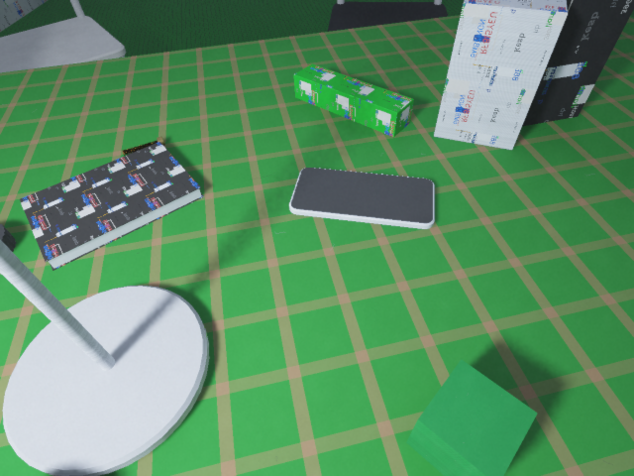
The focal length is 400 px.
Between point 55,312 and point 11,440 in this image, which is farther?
point 11,440

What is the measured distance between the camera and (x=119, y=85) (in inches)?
25.82

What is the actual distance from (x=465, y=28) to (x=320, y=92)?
211mm

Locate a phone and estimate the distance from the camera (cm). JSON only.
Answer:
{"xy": [365, 197], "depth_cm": 45.1}

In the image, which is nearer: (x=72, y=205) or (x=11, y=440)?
(x=11, y=440)

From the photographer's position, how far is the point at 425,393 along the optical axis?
1.030 ft

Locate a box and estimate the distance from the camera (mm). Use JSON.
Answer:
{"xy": [497, 68], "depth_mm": 448}

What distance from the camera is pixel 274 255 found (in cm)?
41.0

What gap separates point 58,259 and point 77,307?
0.250ft

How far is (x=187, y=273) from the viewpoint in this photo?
0.40 m

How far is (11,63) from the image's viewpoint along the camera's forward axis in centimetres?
132.7

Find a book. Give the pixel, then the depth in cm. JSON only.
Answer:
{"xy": [107, 203], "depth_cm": 44.7}

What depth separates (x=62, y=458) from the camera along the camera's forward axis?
27.8 cm

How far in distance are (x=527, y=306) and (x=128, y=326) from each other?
1.163 feet

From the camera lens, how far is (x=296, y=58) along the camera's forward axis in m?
0.70

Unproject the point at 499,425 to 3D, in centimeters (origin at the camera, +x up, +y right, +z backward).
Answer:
(-11.6, 11.3, -24.7)

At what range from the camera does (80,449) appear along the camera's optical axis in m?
0.28

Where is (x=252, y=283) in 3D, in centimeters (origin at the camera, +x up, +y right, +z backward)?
(-4.4, -6.3, -38.8)

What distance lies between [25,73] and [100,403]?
0.66m

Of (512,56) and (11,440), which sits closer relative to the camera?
(11,440)
